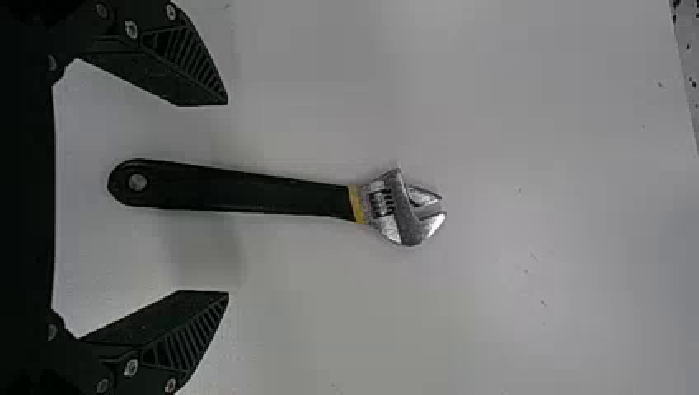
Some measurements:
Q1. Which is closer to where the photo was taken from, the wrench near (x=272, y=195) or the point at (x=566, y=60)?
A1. The wrench near (x=272, y=195).

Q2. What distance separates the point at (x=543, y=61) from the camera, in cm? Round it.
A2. 28cm.

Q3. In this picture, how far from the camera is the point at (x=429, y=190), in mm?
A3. 243mm.

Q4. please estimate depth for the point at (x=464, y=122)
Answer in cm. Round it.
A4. 25cm.

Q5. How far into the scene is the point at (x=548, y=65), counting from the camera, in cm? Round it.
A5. 28cm.

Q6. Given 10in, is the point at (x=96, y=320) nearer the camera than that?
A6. Yes.

